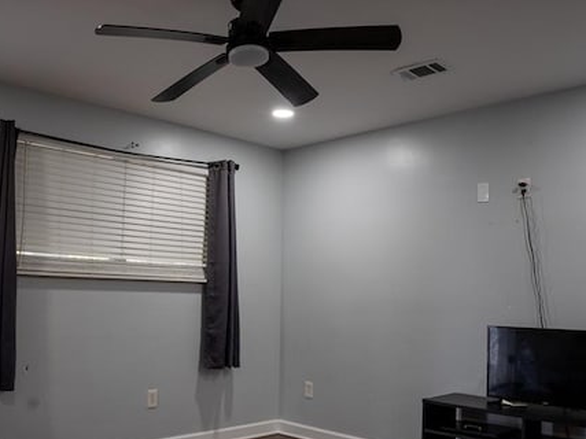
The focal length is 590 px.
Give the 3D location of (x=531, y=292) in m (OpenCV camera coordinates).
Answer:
(1.51, 0.47, 3.81)

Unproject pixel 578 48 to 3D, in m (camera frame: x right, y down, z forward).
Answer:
(1.49, -0.89, 3.23)

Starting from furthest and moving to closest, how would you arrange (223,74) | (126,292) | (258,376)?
(258,376) > (126,292) > (223,74)

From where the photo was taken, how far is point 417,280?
4.37 m

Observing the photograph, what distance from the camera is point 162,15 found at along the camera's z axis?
2860mm

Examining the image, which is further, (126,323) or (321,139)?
(321,139)

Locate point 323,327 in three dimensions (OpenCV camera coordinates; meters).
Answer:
(0.25, 0.91, 4.92)

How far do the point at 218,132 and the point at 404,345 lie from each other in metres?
2.24

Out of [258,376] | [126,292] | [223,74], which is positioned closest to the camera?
[223,74]

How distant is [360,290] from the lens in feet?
15.5

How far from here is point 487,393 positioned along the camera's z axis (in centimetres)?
365

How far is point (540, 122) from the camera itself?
3.91 metres

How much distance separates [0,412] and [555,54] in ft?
12.6

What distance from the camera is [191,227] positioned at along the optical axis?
183 inches

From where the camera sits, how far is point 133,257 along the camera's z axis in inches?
168

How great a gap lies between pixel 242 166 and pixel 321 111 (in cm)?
107

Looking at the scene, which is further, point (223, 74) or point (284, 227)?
point (284, 227)

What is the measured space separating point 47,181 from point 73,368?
4.17 ft

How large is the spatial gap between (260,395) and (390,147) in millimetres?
2346

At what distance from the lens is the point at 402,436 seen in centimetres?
428

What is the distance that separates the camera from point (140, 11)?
282 cm

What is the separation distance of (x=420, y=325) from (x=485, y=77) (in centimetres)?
177

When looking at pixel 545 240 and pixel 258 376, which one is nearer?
pixel 545 240
